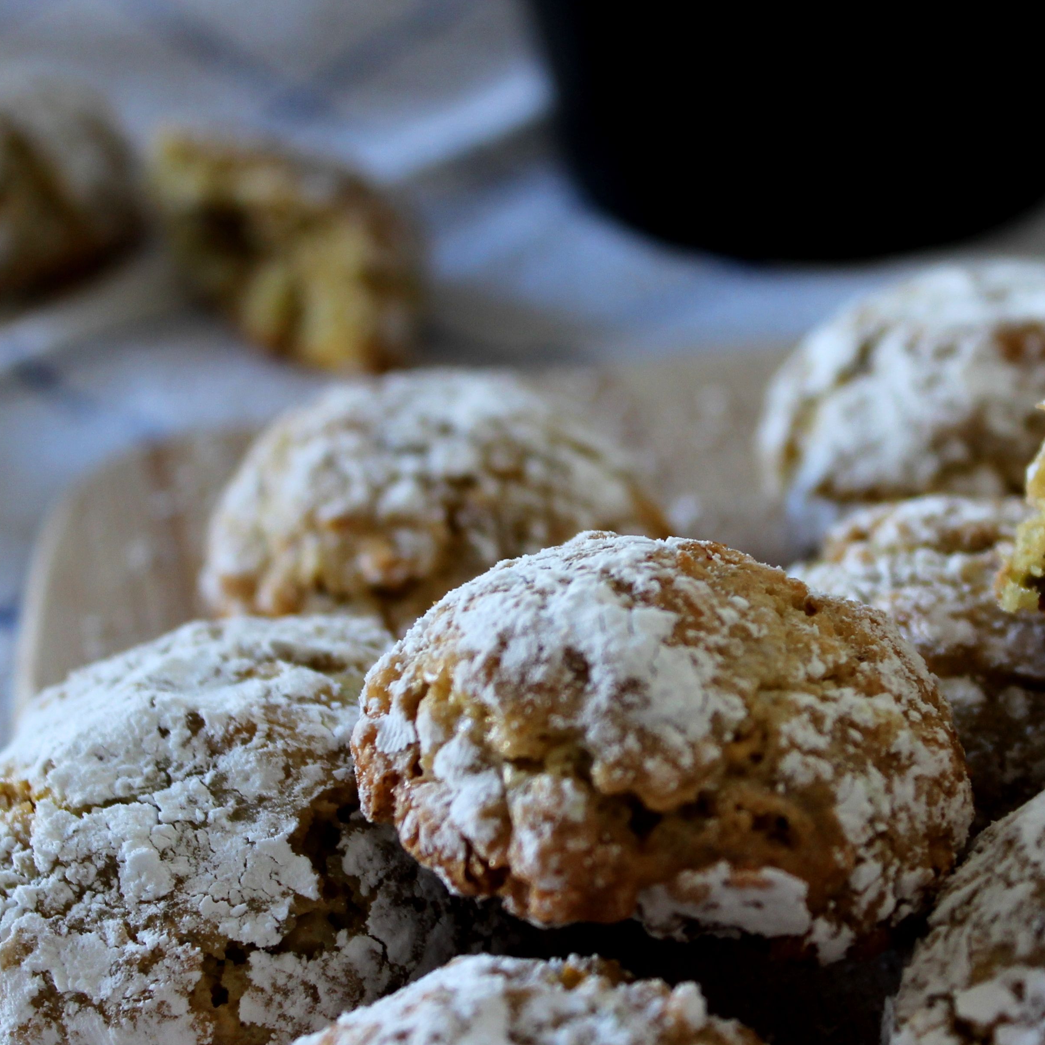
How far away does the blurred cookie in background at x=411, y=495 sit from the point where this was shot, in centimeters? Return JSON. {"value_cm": 25.7}
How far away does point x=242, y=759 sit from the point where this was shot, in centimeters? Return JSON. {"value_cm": 22.3}
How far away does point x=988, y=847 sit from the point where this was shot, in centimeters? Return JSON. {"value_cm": 21.6}
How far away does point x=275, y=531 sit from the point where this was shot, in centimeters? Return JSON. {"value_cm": 26.3}
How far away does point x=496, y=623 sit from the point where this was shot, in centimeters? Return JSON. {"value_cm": 20.9}
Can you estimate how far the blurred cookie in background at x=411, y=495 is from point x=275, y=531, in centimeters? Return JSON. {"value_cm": 1.5}
